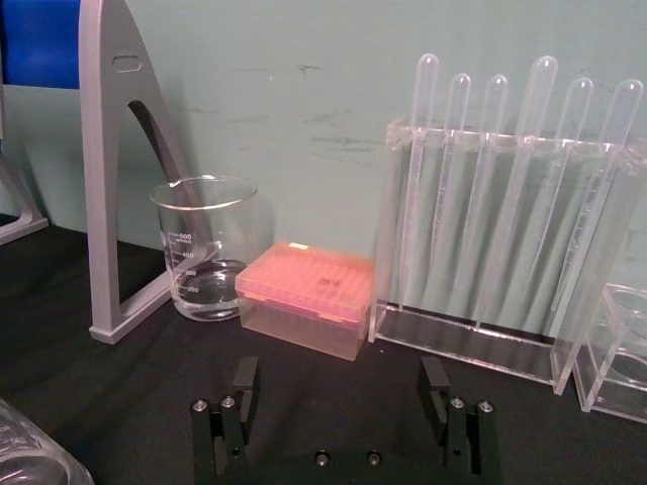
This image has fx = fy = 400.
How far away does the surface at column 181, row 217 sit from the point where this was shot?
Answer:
32.5 cm
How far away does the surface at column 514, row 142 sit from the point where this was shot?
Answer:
26.8 cm
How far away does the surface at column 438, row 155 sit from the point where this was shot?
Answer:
32.7 cm
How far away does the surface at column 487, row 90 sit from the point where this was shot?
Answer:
29.1 cm
